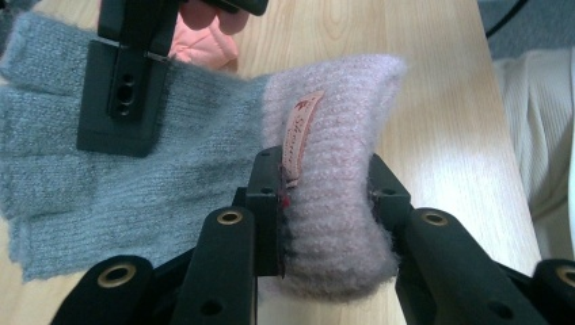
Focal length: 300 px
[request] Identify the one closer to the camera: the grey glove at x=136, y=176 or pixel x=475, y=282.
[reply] pixel x=475, y=282
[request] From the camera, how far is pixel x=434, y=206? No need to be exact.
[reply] about 206 mm
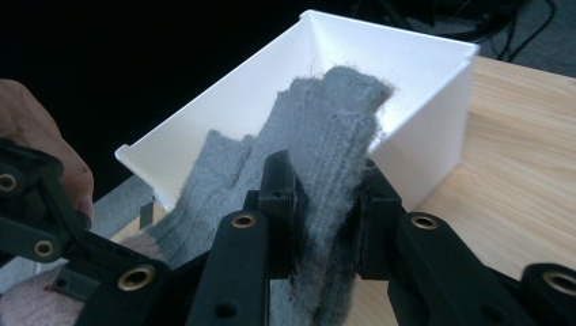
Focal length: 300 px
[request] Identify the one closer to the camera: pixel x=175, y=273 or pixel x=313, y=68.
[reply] pixel x=175, y=273
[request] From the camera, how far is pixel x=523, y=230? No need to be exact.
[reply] about 271 mm
